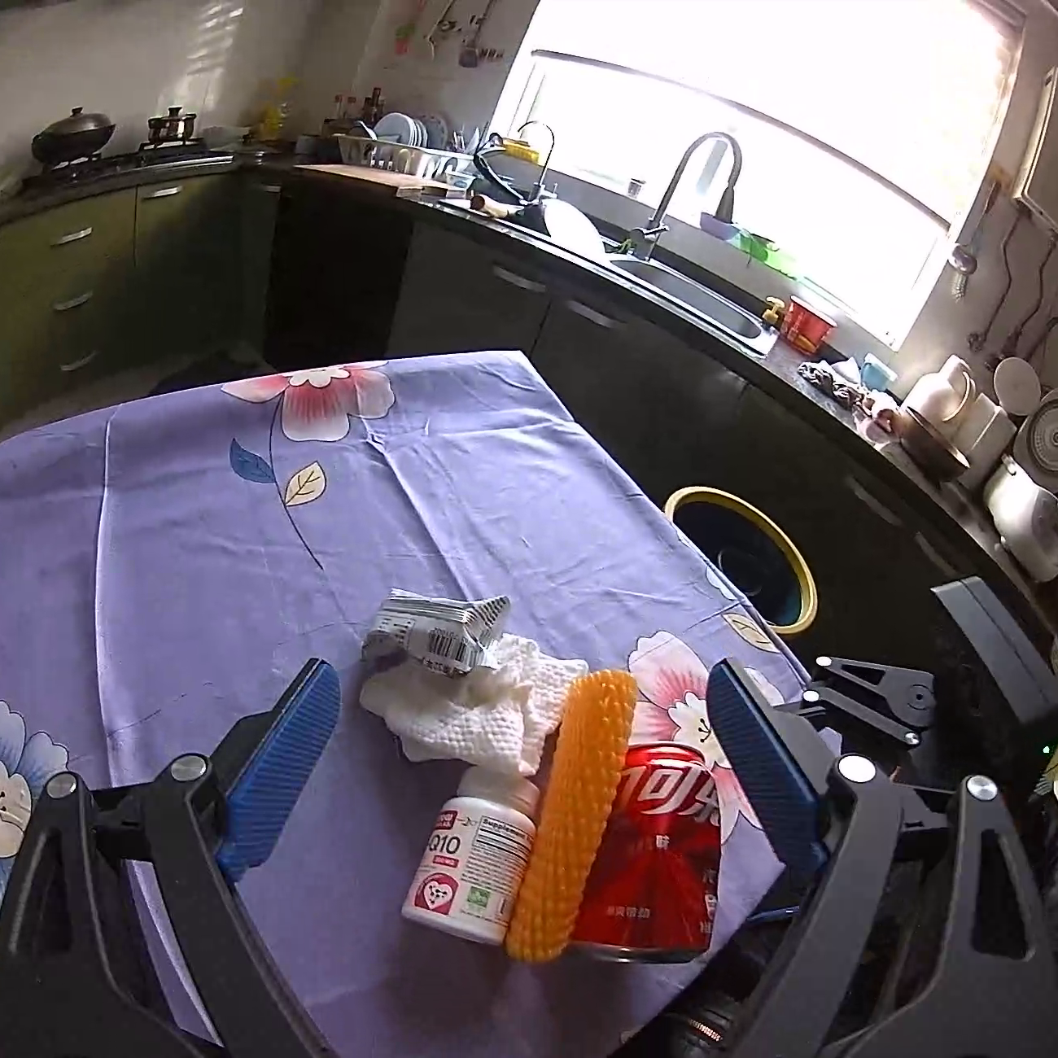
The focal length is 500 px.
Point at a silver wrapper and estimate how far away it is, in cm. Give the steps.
Location: (437, 636)
Endpoints: (370, 630), (499, 637)
Span in the image = sqrt((499 - 370)^2 + (637 - 630)^2) = 129 px
Actual span: about 7.0 cm
Distance = focal length * actual span / span in the image = 500 * 7.0 / 129 = 27.1 cm
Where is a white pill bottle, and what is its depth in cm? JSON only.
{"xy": [474, 855], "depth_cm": 17.9}
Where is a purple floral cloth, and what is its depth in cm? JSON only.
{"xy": [160, 530], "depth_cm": 28.1}
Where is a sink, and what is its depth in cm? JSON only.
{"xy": [689, 277], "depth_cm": 113.7}
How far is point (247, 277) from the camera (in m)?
1.391
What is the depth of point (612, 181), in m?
1.240
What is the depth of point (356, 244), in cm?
108.3
